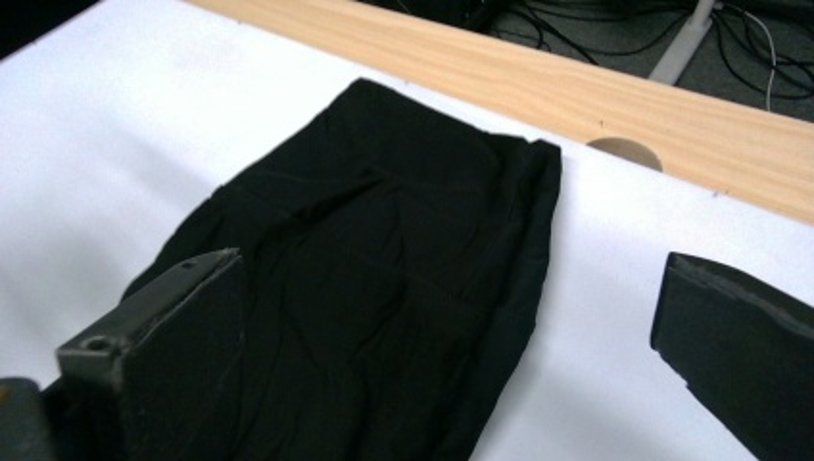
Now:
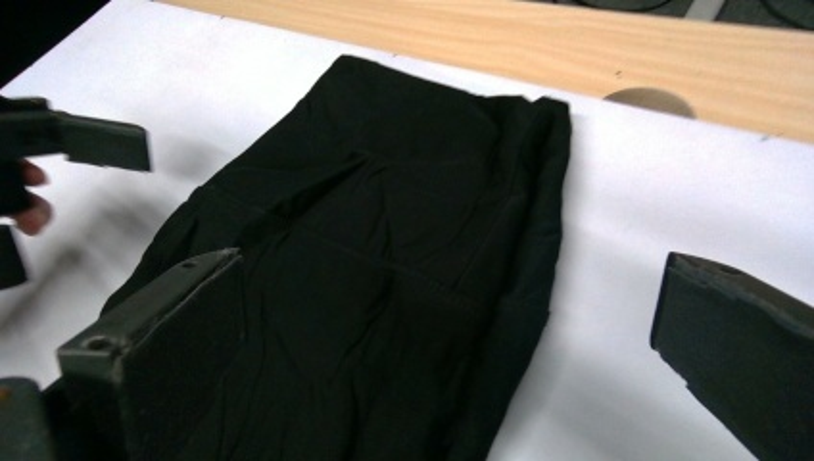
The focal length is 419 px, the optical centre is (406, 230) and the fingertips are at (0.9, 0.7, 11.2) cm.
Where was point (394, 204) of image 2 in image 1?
[407, 220]
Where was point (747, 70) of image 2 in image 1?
[705, 134]
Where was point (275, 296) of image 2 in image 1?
[295, 292]
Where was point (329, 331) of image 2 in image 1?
[344, 326]
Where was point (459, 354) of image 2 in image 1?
[460, 354]
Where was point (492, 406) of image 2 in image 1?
[484, 400]
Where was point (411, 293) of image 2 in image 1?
[422, 298]
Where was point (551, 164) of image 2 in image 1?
[544, 198]
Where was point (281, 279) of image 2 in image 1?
[301, 277]
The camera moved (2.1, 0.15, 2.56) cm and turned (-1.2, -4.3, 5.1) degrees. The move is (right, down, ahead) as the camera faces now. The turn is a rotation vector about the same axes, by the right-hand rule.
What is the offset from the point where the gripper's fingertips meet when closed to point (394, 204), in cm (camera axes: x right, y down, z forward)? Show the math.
In image 1: (407, 220)
Lens distortion: small
With the camera's turn undone = (407, 220) rotated by (1.2, 4.3, -5.1) degrees = (437, 210)
Parallax in x = 437 - 394 = 43 px
Pixels from centre = 437 - 406 = 31 px
Depth = (focal length * move right - pixels from centre * move ahead) / parallax = (419 * 2.1 - 31 * 2.56) / 43 = (879.9 - 79.36) / 43 = 800.54 / 43 = 18.6 cm
Right of the camera = (x - centre x) * depth / focal length = (394 - 406) * 18.6 / 419 = -0.5 cm
Down from the camera = (y - centre y) * depth / focal length = (204 - 230) * 18.6 / 419 = -1.2 cm
Offset = (right, down, depth) - fingertips = (-0.5, -1.2, 18.6) - (0.9, 0.7, 11.2) = (-1.4, -1.9, 7.4) cm
Between the fingers? no
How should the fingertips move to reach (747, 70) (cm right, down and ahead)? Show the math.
In image 1: (705, 134)
Lens distortion: small
With the camera's turn undone = (705, 134) rotated by (1.2, 4.3, -5.1) degrees = (746, 89)
Parallax in y = 89 - 70 = 19 px
Pixels from centre = 89 - 230 = -141 px
Depth = (focal length * move down - pixels from centre * move ahead) / parallax = (419 * 0.15 - (-141) * 2.56) / 19 = (62.85 - (-360.96)) / 19 = 423.81 / 19 = 22.3 cm
Right of the camera ~ 18.4 cm
Down from the camera ~ -8.6 cm
Offset = (right, down, depth) - fingertips = (18.4, -8.6, 22.3) - (0.9, 0.7, 11.2) = (17.5, -9.3, 11.1) cm
Between the fingers? no
